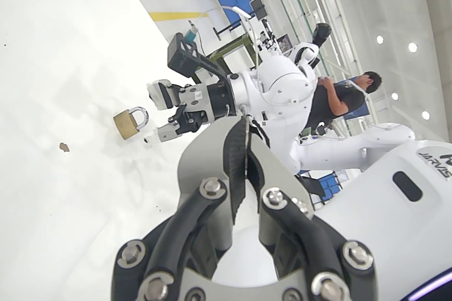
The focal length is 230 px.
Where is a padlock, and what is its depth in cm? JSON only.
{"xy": [125, 123], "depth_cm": 40.1}
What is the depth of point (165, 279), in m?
0.06
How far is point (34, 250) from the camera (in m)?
0.22
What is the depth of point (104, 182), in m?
0.33
